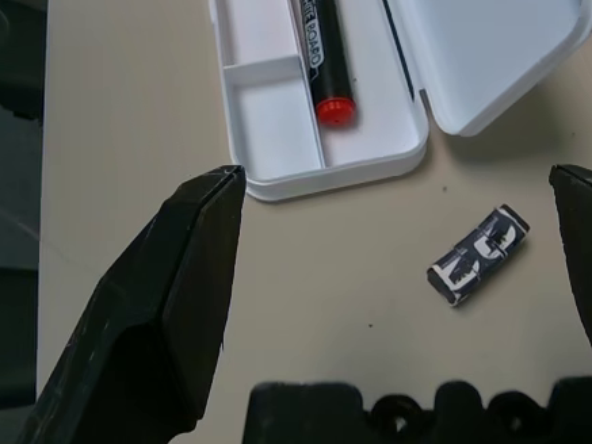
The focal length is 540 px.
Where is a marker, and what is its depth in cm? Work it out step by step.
Location: (324, 38)
Edges: (304, 24), (337, 18)
Size in pixels = √((337 - 304)² + (24 - 18)²) = 34 px
Real size ≈ 1.6 cm
Depth = focal length · real size / size in pixels = 540 · 1.6 / 34 = 25.4 cm
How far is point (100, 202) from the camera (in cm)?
22.5
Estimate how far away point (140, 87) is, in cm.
25.0
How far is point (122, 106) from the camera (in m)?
0.245
